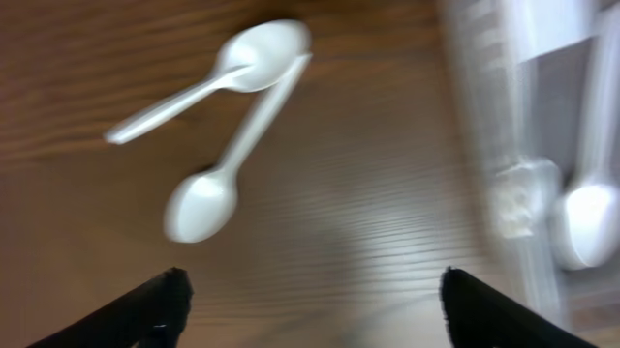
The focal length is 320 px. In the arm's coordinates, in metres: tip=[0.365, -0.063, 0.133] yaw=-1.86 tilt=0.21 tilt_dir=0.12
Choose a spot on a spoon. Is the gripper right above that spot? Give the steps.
Spoon: pixel (257, 56)
Where the gripper would land: (327, 169)
Gap right in the picture ≈ -0.048 m
Gap up in the picture ≈ 0.078 m
Picture right, in the arm's axes = (cos(yaw), sin(yaw)) = (cos(-1.86), sin(-1.86)) = (-0.285, -0.958)
Picture up, in the arm's axes = (-sin(yaw), cos(yaw)) = (0.958, -0.285)
Move = gap right * picture right + gap up * picture up = -0.048 * (-0.285, -0.958) + 0.078 * (0.958, -0.285) = (0.088, 0.024) m
Target = tip + move = (0.365, -0.063) + (0.088, 0.024) = (0.453, -0.039) m
Length of the move = sqrt(0.088^2 + 0.024^2) = 0.091 m
Lined up (within 0.02 m)? 0.091 >= 0.02, so no
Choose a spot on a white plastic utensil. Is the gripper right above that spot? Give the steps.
White plastic utensil: pixel (203, 201)
Where the gripper would land: (327, 169)
Gap right in the picture ≈ -0.094 m
Gap up in the picture ≈ -0.027 m
Picture right, in the arm's axes = (cos(yaw), sin(yaw)) = (cos(-1.86), sin(-1.86)) = (-0.285, -0.958)
Picture up, in the arm's axes = (-sin(yaw), cos(yaw)) = (0.958, -0.285)
Move = gap right * picture right + gap up * picture up = -0.094 * (-0.285, -0.958) + (-0.027) * (0.958, -0.285) = (0.001, 0.098) m
Target = tip + move = (0.365, -0.063) + (0.001, 0.098) = (0.366, 0.035) m
Length of the move = sqrt(0.001^2 + 0.098^2) = 0.098 m
Lined up (within 0.02 m)? 0.098 >= 0.02, so no
